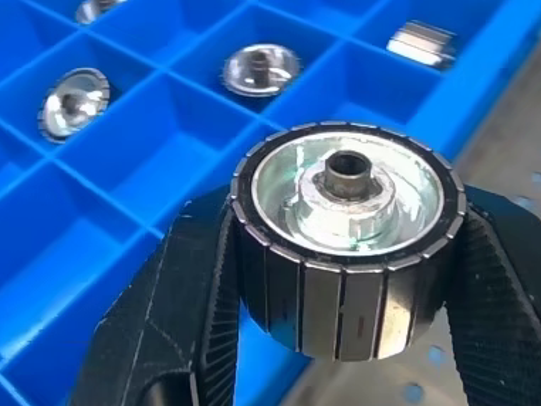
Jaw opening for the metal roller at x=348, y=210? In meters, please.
Probably around 0.030 meters.
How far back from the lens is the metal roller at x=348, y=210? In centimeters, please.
8.1 centimeters or so.
